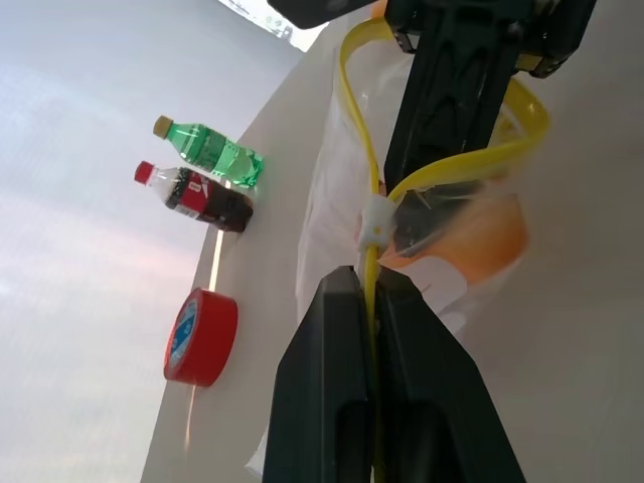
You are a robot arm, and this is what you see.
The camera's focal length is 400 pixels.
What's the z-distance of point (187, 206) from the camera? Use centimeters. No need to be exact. about 50 centimeters
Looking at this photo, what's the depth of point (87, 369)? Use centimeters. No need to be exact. about 71 centimeters
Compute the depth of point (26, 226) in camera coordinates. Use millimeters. about 717 millimeters
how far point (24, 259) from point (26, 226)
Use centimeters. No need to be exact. about 6 centimeters
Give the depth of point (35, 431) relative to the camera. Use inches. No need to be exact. about 25 inches
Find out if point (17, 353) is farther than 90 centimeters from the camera no
